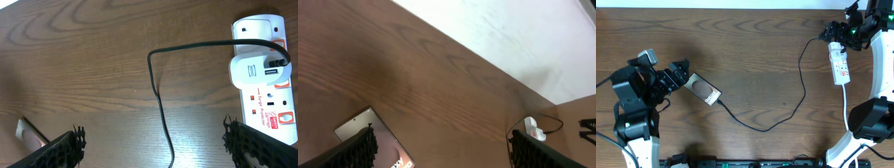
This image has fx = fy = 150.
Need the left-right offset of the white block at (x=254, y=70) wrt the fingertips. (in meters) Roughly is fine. right: 0.14 meters
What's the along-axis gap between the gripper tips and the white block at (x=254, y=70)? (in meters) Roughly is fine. ~0.12 meters
